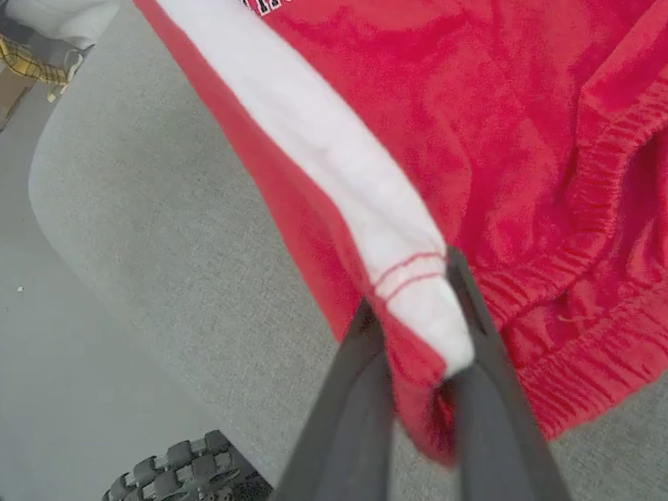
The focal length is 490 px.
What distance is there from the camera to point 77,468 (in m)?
0.981

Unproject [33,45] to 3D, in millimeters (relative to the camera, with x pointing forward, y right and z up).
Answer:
(1498, -862, 593)

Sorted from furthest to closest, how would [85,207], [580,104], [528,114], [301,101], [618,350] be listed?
[85,207] > [528,114] > [580,104] > [618,350] > [301,101]

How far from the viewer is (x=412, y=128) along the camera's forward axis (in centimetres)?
20.5

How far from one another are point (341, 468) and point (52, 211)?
44.2 centimetres

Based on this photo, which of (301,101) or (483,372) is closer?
(483,372)

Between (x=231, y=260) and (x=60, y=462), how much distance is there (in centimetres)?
93.9

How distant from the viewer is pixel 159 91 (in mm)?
378

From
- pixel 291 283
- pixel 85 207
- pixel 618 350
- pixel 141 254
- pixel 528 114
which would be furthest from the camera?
pixel 85 207

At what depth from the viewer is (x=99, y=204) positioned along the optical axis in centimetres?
38.8

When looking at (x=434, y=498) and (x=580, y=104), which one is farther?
(x=434, y=498)

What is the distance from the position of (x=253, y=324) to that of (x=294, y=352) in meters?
0.032

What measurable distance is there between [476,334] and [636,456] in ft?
0.377

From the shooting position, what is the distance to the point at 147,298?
32.7 cm

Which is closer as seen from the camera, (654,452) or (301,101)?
(301,101)

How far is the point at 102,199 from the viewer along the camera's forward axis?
0.385 m

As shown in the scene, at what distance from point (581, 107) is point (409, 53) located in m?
0.084

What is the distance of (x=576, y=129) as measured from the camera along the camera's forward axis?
0.171 m

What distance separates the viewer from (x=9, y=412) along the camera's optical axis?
1.152 metres

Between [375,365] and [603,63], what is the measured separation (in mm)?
147

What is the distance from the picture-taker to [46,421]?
1.072m

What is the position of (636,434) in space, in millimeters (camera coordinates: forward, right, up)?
(147, 94, -58)

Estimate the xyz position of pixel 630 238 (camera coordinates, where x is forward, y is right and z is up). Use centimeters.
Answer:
(15.6, 10.0, 0.4)
